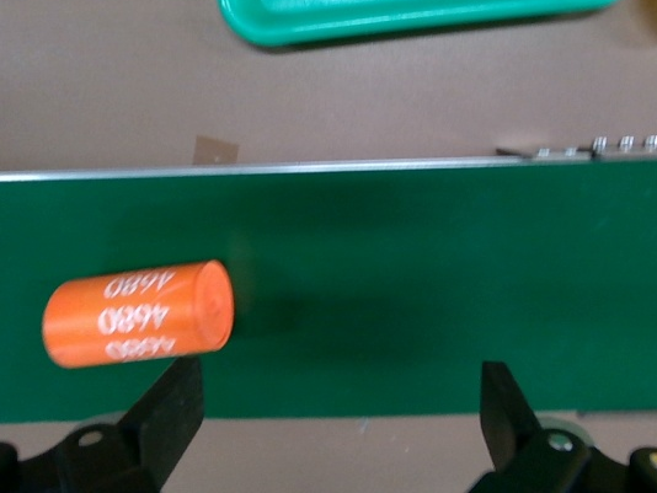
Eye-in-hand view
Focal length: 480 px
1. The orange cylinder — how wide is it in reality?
~43 mm
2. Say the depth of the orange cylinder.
~227 mm
